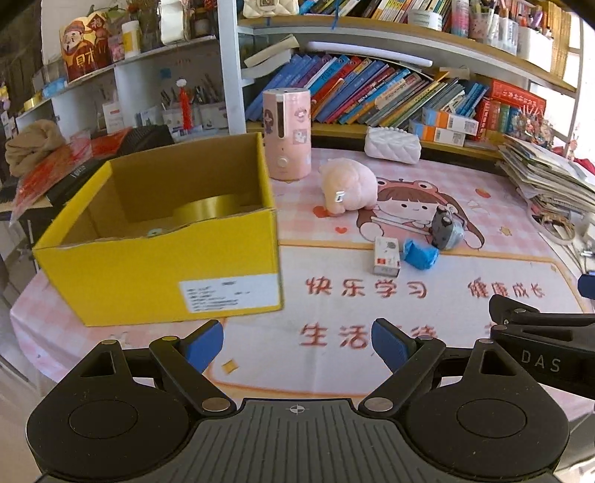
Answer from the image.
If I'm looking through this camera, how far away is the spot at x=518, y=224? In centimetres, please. 39.8 centimetres
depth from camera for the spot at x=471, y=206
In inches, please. 17.3 inches
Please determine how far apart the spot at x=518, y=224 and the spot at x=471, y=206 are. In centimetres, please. 10.5 centimetres
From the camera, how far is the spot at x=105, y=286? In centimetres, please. 21.3 centimetres
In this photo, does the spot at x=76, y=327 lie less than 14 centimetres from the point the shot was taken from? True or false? false
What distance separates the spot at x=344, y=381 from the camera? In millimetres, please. 217 millimetres
